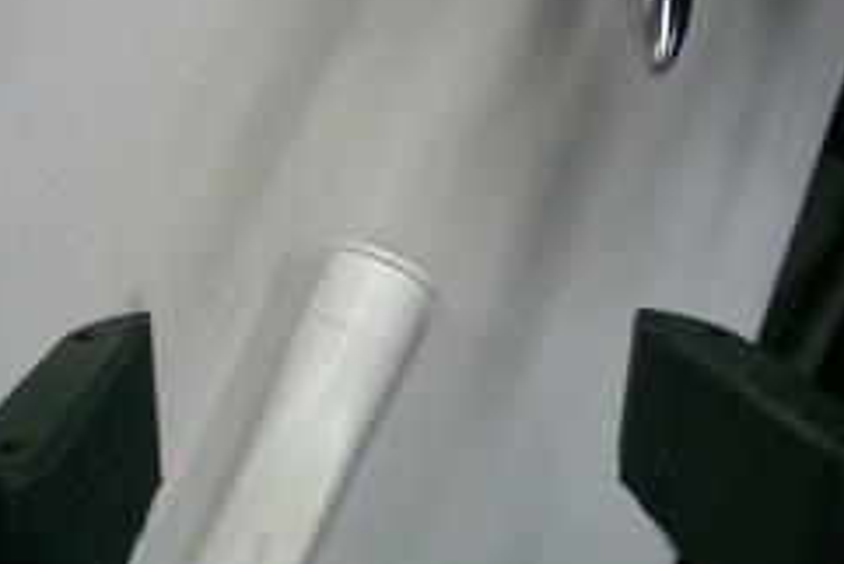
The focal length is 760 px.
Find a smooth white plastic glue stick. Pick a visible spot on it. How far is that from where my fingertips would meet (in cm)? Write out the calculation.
Where the fingertips would meet: pixel (397, 359), depth ~ 11.4 cm
Smooth white plastic glue stick: pixel (372, 299), depth ~ 15.9 cm
Ahead = object depth - fingertip depth = 15.9 - 11.4 = 4.5 cm
Right of the fingertips ~ -0.1 cm
Down from the fingertips ~ -0.9 cm
Total distance = sqrt(ahead**2 + right**2 + down**2) = sqrt(4.5**2 + (-0.1)**2 + (-0.9)**2) = 4.6 cm
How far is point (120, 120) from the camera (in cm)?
18.2
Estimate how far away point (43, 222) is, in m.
0.175
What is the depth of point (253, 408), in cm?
17.6
